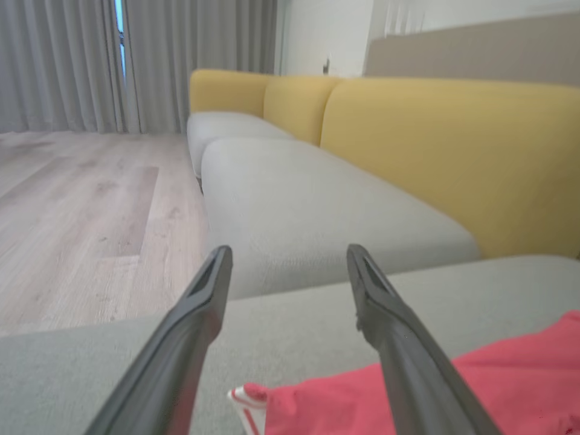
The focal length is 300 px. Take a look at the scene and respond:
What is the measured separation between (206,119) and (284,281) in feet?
5.651

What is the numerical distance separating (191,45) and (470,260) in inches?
129.05

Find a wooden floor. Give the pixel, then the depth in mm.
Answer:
[22,211], 1276 mm

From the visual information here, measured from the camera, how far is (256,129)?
1.701 m

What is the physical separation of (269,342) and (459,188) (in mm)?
704

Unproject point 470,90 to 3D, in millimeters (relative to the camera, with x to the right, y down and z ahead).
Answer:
(487, -342, 802)

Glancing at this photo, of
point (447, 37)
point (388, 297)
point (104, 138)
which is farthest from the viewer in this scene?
point (104, 138)

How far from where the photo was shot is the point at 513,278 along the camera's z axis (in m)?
0.452

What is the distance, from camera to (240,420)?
0.212 meters

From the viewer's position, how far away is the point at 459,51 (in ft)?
3.692

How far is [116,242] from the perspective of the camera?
3.674ft

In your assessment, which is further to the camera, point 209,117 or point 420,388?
point 209,117

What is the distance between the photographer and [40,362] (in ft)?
0.831

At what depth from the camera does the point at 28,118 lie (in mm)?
2753

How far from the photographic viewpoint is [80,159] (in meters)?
2.083

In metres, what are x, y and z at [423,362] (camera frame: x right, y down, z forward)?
(0.028, 0.031, 0.061)

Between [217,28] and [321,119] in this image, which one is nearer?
[321,119]

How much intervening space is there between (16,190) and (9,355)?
5.579 feet
